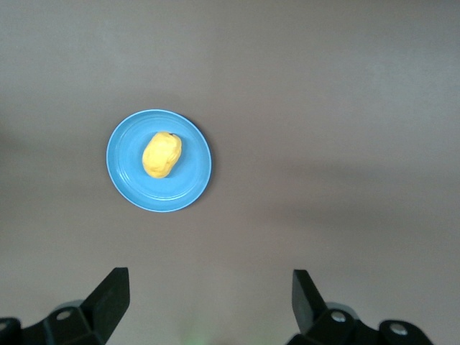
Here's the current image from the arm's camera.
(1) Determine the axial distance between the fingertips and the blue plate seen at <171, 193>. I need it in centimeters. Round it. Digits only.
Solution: 40
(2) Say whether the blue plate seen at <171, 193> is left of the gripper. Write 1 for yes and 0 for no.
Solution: 1
